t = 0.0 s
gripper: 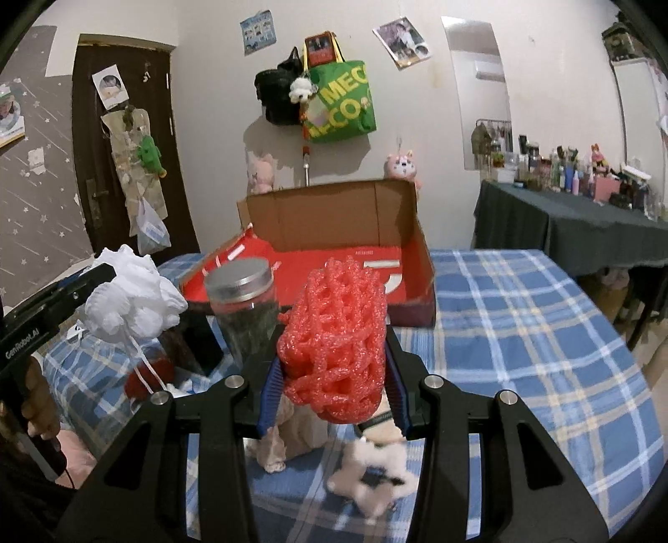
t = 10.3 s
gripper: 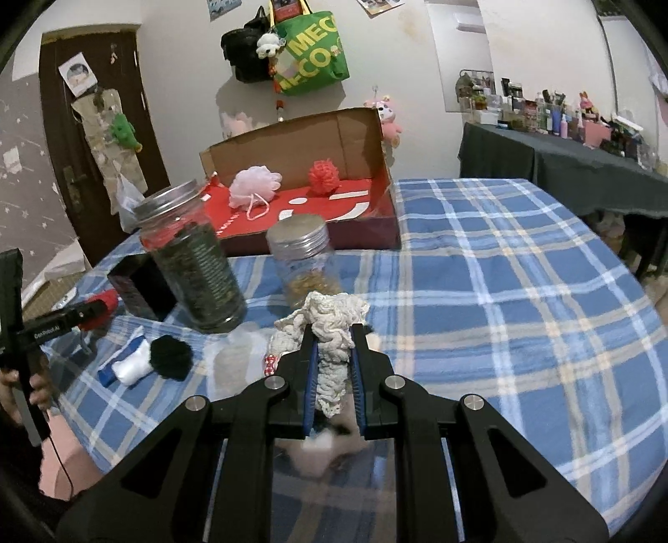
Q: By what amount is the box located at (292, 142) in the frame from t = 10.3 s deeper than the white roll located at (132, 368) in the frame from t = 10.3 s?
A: ~29.2 cm
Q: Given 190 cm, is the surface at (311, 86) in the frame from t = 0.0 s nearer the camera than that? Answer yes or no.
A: Yes
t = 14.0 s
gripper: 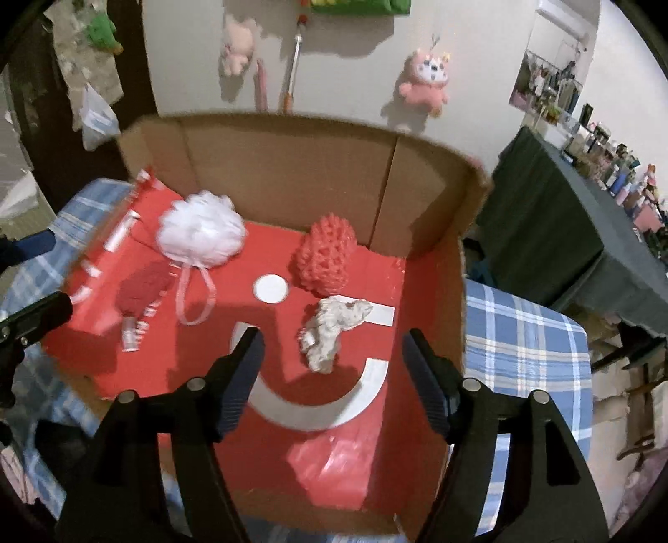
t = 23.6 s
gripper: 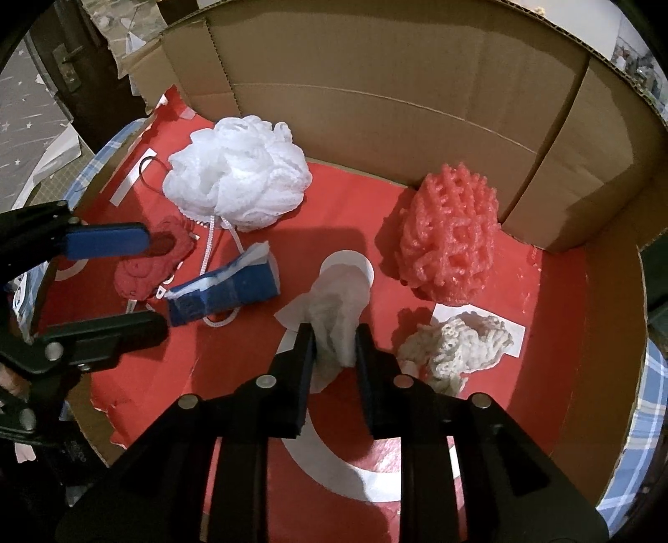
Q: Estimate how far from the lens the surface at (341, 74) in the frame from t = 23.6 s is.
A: ~11.5 cm
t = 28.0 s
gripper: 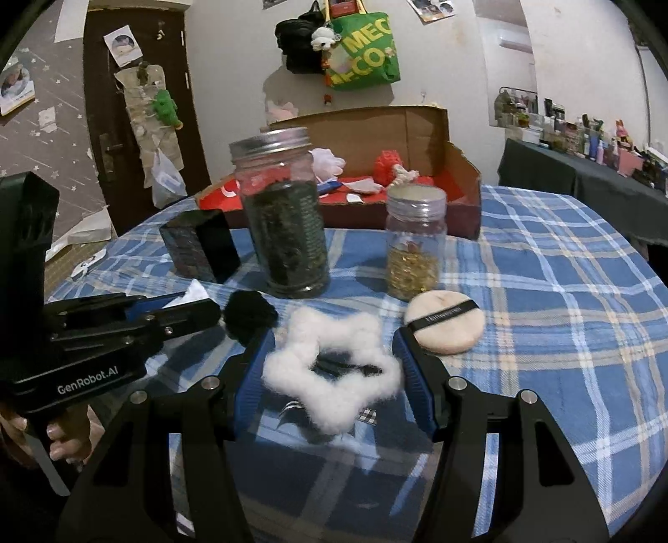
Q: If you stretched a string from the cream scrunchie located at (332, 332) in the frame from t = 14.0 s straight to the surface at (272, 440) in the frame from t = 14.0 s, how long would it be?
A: ~10.2 cm
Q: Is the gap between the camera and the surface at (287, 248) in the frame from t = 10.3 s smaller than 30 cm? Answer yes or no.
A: Yes
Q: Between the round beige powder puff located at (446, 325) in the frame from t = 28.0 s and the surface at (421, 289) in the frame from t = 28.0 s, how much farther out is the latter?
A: ~4.0 cm
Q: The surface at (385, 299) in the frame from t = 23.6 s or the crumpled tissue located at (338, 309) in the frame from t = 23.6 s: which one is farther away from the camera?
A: The surface at (385, 299) in the frame from t = 23.6 s
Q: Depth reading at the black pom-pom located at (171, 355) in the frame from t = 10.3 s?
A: ~16.4 cm
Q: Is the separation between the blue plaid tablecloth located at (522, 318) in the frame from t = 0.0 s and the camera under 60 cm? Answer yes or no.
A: Yes
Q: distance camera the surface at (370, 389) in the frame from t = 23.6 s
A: ~7.7 cm
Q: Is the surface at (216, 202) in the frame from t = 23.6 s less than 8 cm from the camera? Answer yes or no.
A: No
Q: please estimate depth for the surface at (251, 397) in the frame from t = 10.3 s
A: ~6.9 cm
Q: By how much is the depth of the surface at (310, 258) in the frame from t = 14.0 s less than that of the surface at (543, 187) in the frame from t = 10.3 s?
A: 29.9 cm
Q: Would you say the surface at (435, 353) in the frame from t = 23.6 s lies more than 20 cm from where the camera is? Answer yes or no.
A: No
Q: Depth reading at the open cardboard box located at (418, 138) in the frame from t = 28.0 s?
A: ~42.3 cm
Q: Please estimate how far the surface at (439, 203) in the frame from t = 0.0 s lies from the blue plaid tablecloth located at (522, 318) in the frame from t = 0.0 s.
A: ~111.0 cm
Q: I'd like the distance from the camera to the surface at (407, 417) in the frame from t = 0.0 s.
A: ~6.2 cm
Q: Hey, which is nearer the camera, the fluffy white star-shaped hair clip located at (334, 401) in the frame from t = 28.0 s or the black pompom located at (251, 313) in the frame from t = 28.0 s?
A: The fluffy white star-shaped hair clip
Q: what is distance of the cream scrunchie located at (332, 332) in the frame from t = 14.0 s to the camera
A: ~18.5 cm
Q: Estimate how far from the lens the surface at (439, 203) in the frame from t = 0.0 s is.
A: ~124.8 cm
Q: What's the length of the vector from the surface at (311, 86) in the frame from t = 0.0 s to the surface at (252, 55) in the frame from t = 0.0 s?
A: ~57.9 cm
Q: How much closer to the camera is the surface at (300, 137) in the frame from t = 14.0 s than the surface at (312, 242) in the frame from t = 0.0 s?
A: 35.8 cm
